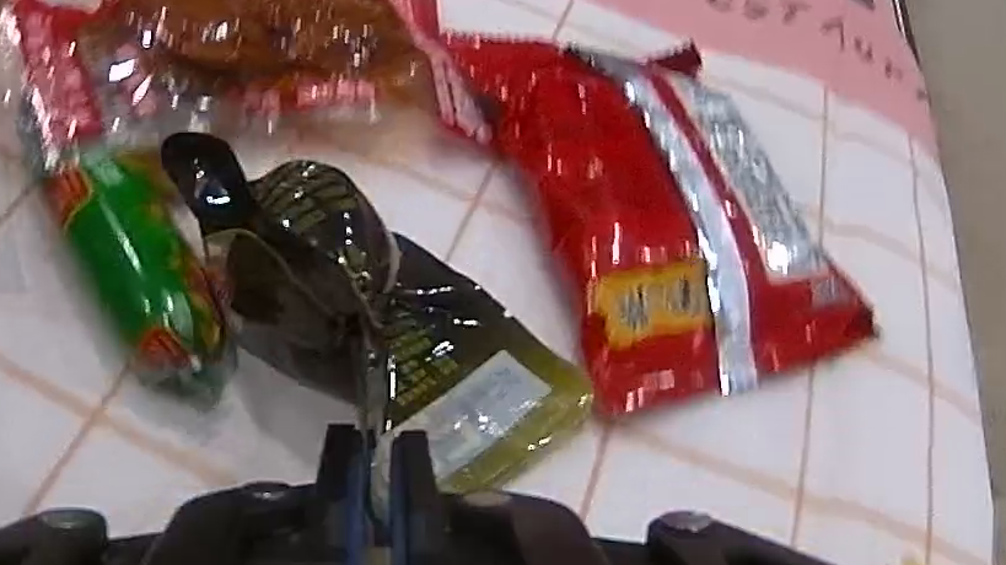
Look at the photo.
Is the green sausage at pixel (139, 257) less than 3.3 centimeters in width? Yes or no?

yes

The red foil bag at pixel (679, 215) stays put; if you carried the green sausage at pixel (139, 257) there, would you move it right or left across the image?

right

